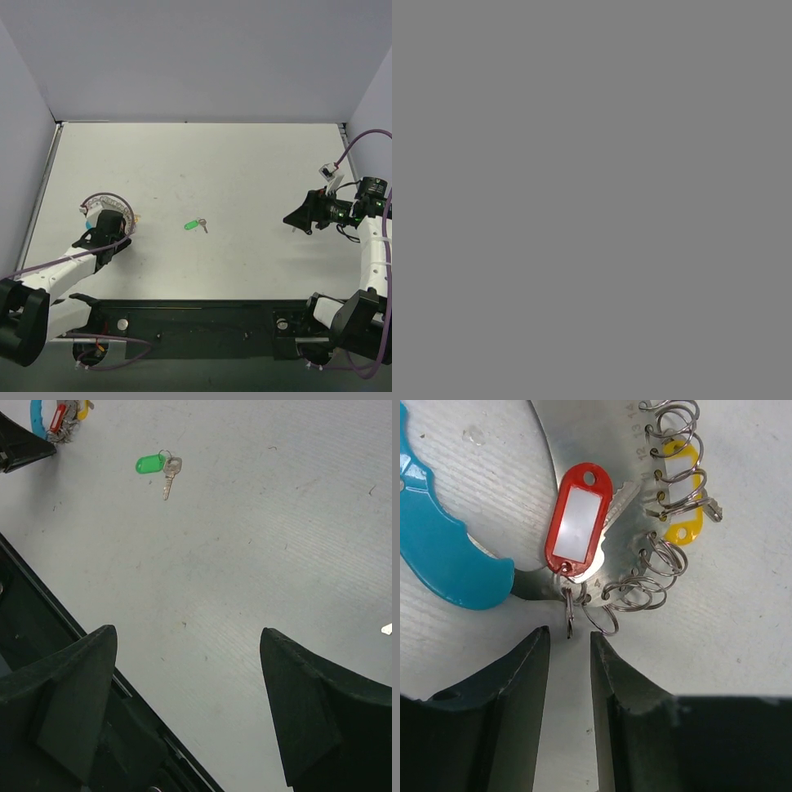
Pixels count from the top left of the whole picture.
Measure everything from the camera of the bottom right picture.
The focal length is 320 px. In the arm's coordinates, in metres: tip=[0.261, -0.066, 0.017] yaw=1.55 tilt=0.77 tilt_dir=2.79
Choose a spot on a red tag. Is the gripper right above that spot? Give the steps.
Red tag: at (579, 522)
Going straight down, the gripper lands at: (564, 633)
Offset right in the image ~ 0.005 m
Offset up in the image ~ 0.052 m
Image right, in the arm's axes = (cos(yaw), sin(yaw)) = (cos(1.55), sin(1.55)) = (0.021, 1.000)
Image up, in the arm's axes = (-sin(yaw), cos(yaw)) = (-1.000, 0.021)
Move = offset right * image right + offset up * image up = 0.005 * (0.021, 1.000) + 0.052 * (-1.000, 0.021) = (-0.052, 0.006) m
New position = tip + move = (0.261, -0.066) + (-0.052, 0.006) = (0.209, -0.060) m
Distance to move = sqrt((-0.052)**2 + 0.006**2) = 0.052 m
Lined up (within 0.02 m)? 0.052 >= 0.02, so no
